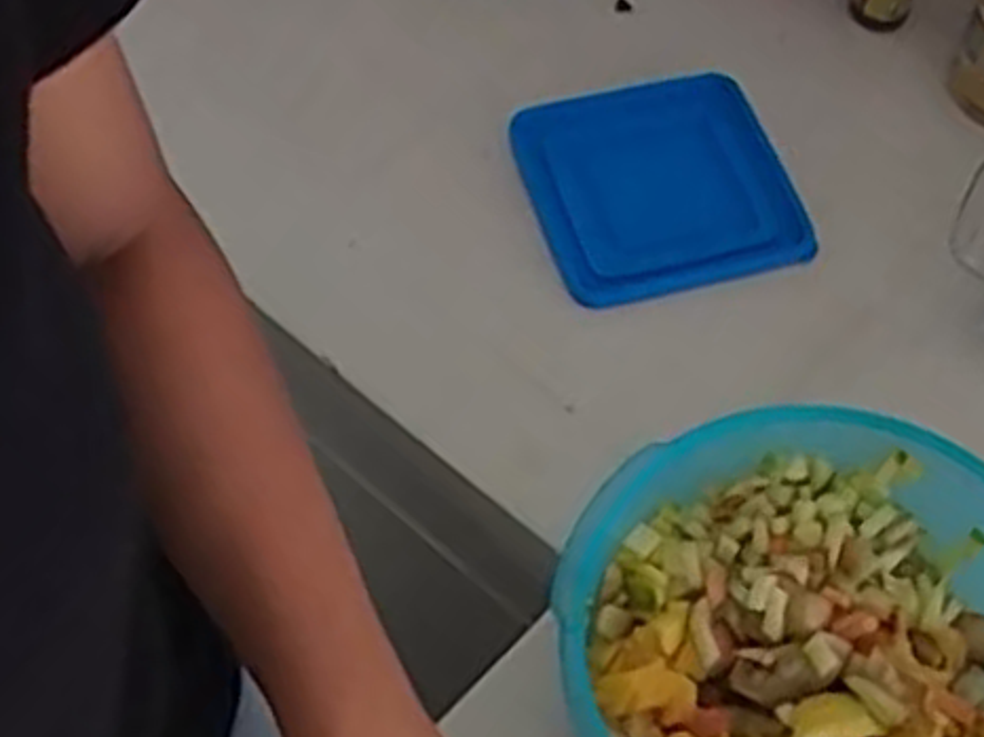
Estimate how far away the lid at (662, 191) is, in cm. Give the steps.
Edges: (533, 214), (779, 158)
Actual size ≈ 13.8 cm
Apparent size = √((779 − 533)² + (214 − 158)²) = 252 px
Focal length ≈ 1360 px
Distance from the camera = focal length × actual size / apparent size = 1360 × 13.8 / 252 = 74.5 cm
